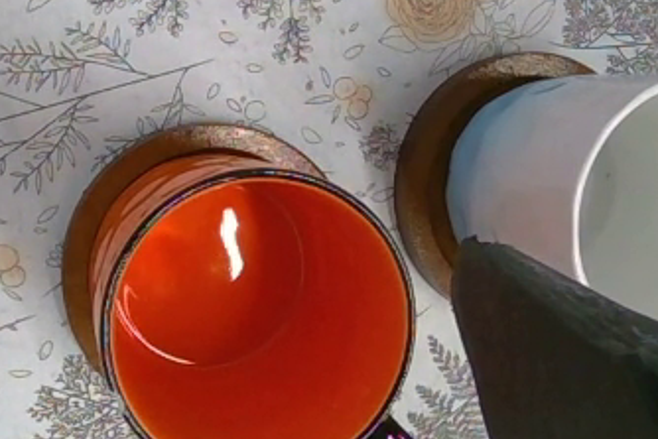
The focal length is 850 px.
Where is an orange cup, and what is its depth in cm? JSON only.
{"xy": [249, 280], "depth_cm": 31.1}
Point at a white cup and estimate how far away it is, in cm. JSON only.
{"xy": [631, 176], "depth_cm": 33.4}
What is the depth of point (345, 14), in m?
0.326
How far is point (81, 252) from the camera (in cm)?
30.3
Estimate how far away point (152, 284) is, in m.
0.302
